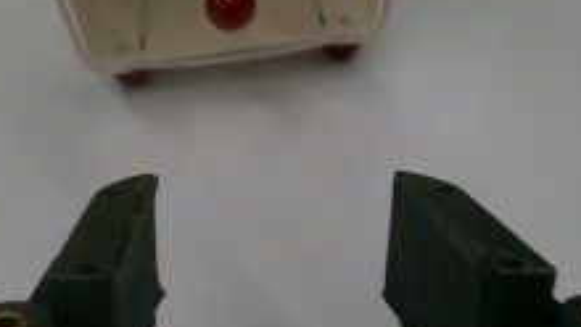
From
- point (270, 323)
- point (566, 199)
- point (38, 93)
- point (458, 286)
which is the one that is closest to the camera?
point (458, 286)

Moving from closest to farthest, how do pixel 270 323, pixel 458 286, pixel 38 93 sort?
1. pixel 458 286
2. pixel 270 323
3. pixel 38 93

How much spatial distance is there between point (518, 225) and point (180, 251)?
0.372 ft

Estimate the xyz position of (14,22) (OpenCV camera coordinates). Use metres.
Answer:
(-0.142, -0.073, 0.282)

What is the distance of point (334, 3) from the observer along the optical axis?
226 millimetres

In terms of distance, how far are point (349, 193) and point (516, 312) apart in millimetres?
135

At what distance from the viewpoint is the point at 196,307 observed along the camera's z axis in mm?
180

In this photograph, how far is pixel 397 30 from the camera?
0.269 metres

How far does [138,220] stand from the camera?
86mm

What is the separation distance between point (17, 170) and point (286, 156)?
107 mm

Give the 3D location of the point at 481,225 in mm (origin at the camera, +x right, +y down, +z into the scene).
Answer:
(27, 9, 84)

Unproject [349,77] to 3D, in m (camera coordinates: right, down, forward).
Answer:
(0.024, -0.036, 0.248)

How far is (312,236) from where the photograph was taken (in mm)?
197

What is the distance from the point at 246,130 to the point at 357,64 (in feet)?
0.197

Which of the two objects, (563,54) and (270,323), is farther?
(563,54)

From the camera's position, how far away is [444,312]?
8.3 centimetres

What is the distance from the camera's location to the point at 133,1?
20.7cm

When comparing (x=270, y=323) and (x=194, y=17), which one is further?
(x=194, y=17)

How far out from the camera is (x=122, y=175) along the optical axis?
0.215 meters

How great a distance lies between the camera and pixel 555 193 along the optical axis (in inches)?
8.21

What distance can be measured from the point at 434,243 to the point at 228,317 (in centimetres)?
10.6

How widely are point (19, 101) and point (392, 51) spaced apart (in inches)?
6.54

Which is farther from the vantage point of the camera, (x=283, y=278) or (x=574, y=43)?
(x=574, y=43)
